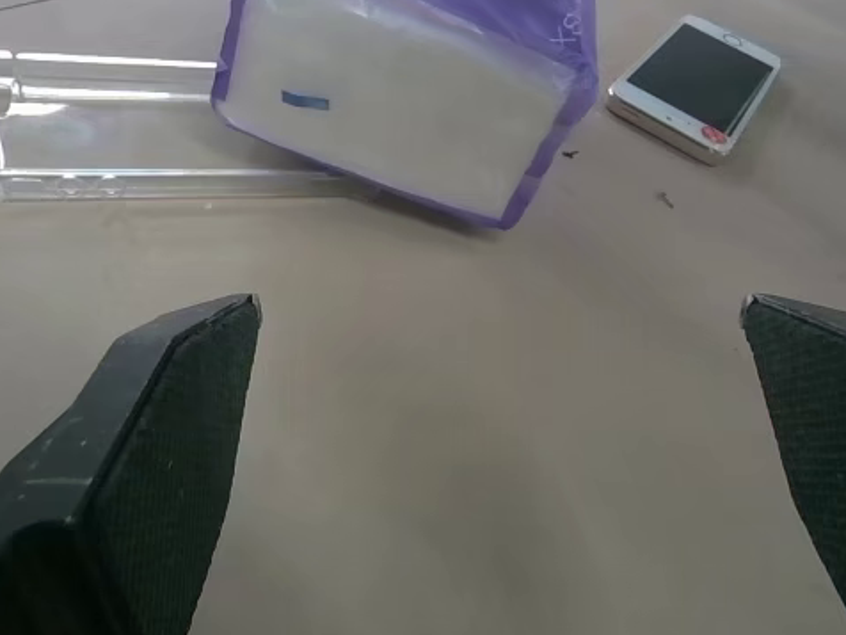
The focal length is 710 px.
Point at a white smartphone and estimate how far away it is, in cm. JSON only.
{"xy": [697, 88], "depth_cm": 30.2}
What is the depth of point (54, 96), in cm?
20.5
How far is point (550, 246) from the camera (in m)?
0.213
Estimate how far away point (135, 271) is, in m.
0.171
